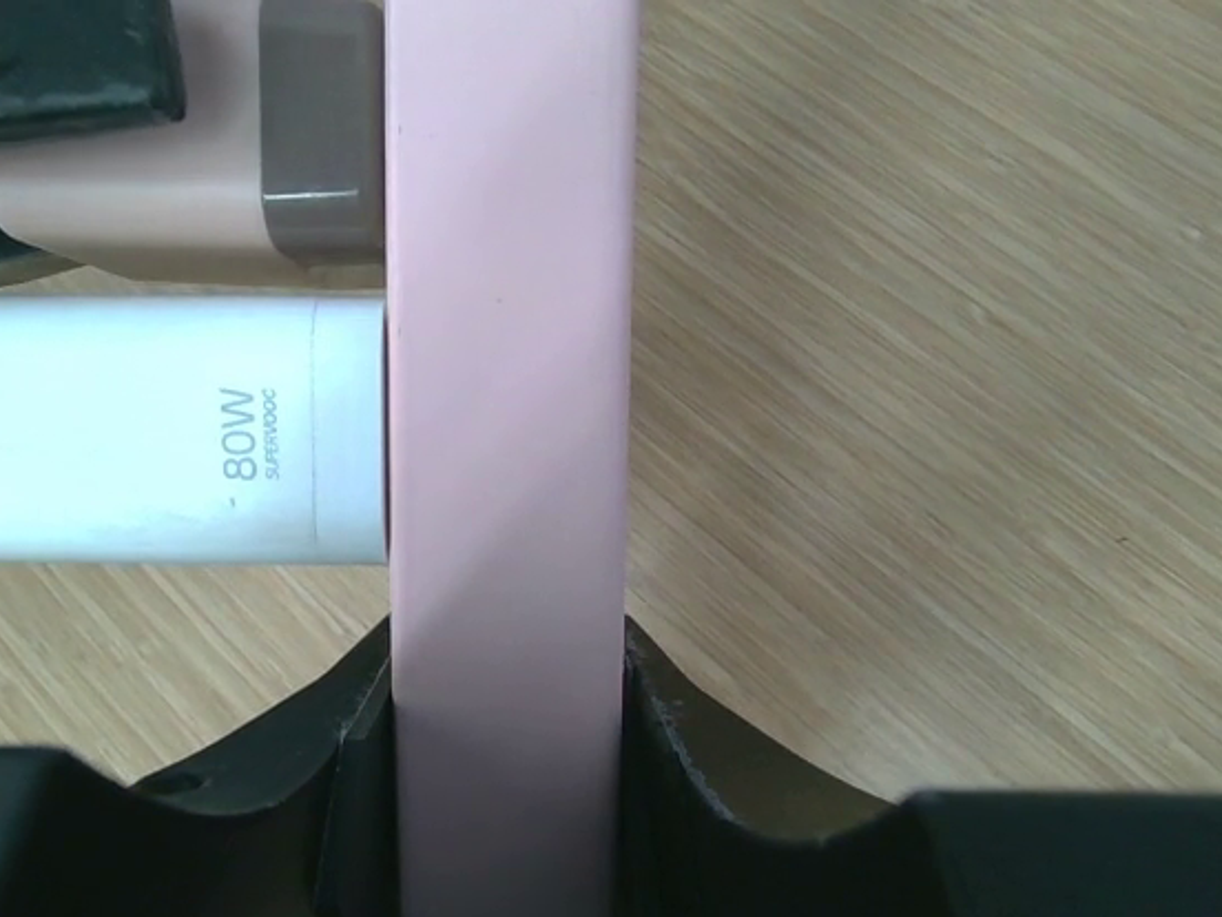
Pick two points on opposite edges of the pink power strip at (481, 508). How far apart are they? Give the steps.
Actual span ≈ 2.6 cm
Edge pixels: (392, 508), (625, 508)
Apparent span = 625 - 392 = 233 px
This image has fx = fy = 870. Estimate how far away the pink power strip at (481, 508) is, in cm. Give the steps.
Distance from the camera = focal length * actual span / apparent span = 870 * 2.6 / 233 = 9.7 cm
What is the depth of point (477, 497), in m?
0.096
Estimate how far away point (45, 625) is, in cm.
32.7
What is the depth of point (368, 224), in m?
0.093
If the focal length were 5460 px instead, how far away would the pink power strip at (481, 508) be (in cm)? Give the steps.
Distance from the camera = focal length * actual span / apparent span = 5460 * 2.6 / 233 = 60.9 cm
